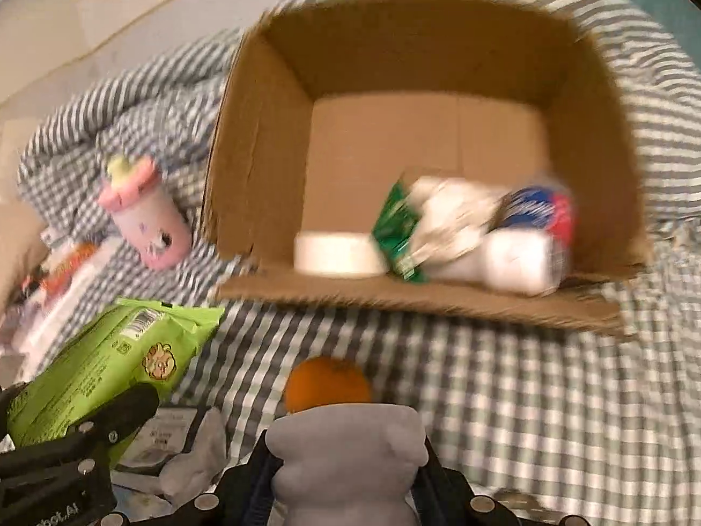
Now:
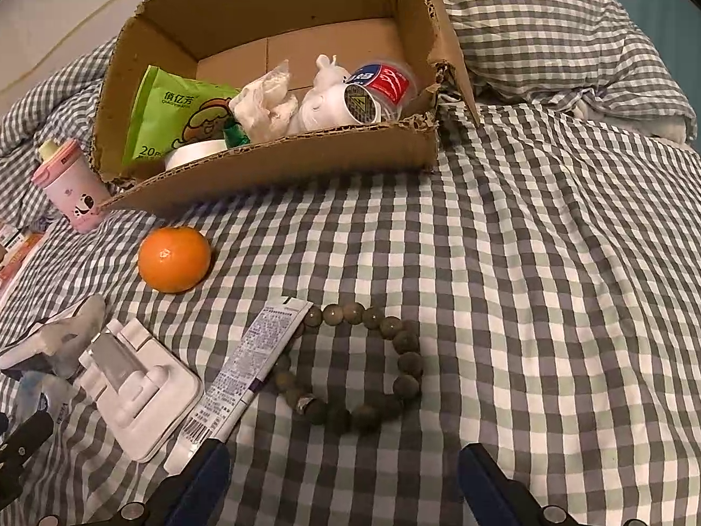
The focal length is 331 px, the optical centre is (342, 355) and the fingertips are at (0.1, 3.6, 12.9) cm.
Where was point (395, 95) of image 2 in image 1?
[568, 240]
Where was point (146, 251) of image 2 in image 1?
[301, 387]
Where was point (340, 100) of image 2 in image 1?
[540, 261]
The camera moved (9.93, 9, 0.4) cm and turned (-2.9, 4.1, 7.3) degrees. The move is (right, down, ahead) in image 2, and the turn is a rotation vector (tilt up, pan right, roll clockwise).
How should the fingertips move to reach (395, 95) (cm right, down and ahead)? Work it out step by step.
Match in image 1: (568, 240)
Lens distortion: too large to triangulate
Depth ≈ 19.3 cm
Right of the camera ≈ 4.1 cm
Down from the camera ≈ -20.0 cm
From the fingertips = (right, down, depth) - fingertips = (4.1, -20.0, 19.3) - (0.1, 3.6, 12.9) = (4.0, -23.6, 6.4) cm
Would closing now pinch that exact spot? no
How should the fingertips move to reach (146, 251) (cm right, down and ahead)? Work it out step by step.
Match in image 1: (301, 387)
Lens distortion: too large to triangulate
Depth ≈ 19.4 cm
Right of the camera ≈ -13.7 cm
Down from the camera ≈ -7.2 cm
From the fingertips = (right, down, depth) - fingertips = (-13.7, -7.2, 19.4) - (0.1, 3.6, 12.9) = (-13.8, -10.8, 6.5) cm
Would closing now pinch that exact spot? no
